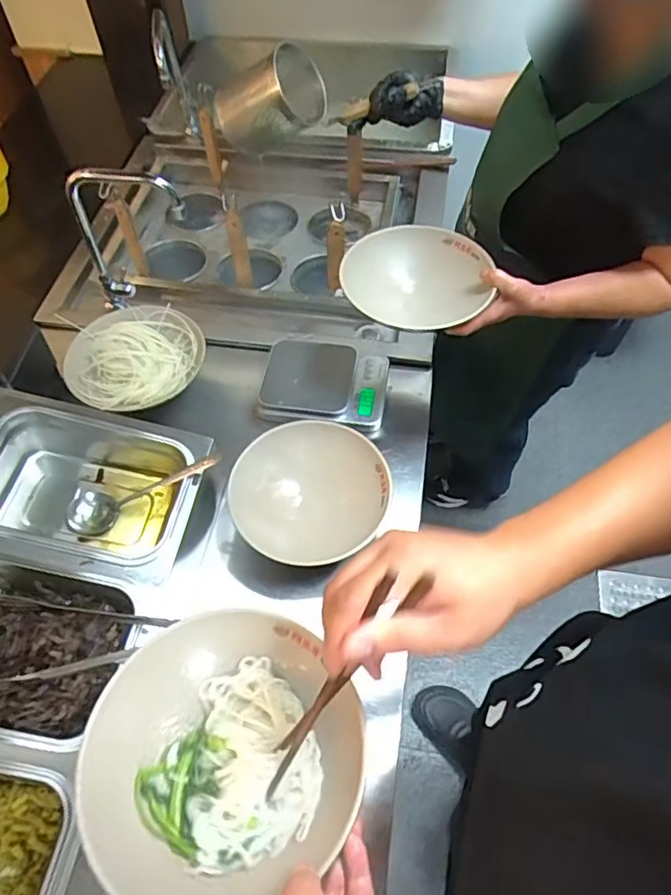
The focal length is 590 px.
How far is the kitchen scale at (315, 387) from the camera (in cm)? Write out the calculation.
Endpoints: (263, 375), (385, 393)
Real span ≈ 18.9 cm
Span in pixels = √((385 - 263)² + (393 - 375)²) = 123 px
Depth = focal length · real span / span in pixels = 590 · 18.9 / 123 = 90.7 cm
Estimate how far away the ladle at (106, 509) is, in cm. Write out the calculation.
Endpoints: (80, 538), (211, 457)
Real span ≈ 19.1 cm
Span in pixels = √((211 - 80)² + (538 - 457)²) = 154 px
Depth = focal length · real span / span in pixels = 590 · 19.1 / 154 = 73.2 cm
